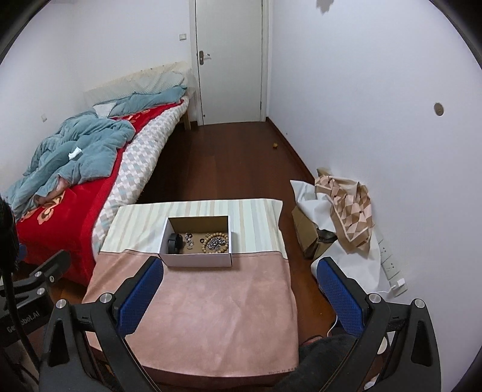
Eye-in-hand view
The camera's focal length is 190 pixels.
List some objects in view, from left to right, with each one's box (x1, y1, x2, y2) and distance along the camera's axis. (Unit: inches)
pink leather mat: [83, 251, 298, 388], 14.1 in
striped tablecloth: [101, 199, 287, 259], 22.7 in
blue blanket: [109, 86, 186, 117], 64.1 in
white cardboard box: [159, 216, 232, 268], 20.8 in
white plastic bag: [291, 181, 381, 293], 26.0 in
brown cardboard box: [292, 206, 332, 260], 35.5 in
brown patterned paper bag: [315, 169, 374, 256], 29.8 in

